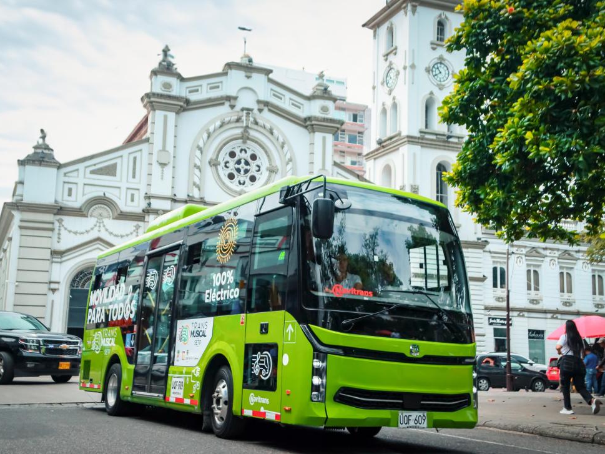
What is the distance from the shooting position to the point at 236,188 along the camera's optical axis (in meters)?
37.5

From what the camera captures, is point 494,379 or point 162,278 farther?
point 494,379

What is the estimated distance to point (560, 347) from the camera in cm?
1450

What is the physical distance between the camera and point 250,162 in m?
38.1

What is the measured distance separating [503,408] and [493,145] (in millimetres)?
5646

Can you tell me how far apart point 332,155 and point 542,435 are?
29.0 m

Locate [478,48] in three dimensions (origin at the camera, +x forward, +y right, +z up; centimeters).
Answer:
(1518, 345, 350)

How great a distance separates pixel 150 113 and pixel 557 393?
2234cm

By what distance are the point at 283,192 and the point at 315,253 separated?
1.07 meters

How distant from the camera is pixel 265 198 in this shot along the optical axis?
9489mm

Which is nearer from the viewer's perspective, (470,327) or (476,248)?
(470,327)

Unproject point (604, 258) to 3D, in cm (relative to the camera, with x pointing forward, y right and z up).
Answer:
(4318, 1682, -177)

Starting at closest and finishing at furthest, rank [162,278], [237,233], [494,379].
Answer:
[237,233] → [162,278] → [494,379]

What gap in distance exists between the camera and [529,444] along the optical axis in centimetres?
1032

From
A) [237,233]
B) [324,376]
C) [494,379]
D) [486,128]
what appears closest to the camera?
[324,376]

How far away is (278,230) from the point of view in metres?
8.97

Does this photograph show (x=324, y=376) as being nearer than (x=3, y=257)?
Yes

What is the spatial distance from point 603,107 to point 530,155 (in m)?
1.30

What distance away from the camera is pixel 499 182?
14.5m

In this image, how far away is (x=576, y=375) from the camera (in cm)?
1391

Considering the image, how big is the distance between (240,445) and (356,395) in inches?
63.9

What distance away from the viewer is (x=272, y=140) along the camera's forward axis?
127 feet

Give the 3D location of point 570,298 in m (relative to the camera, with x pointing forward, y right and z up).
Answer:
(46.24, 16.01, -4.28)
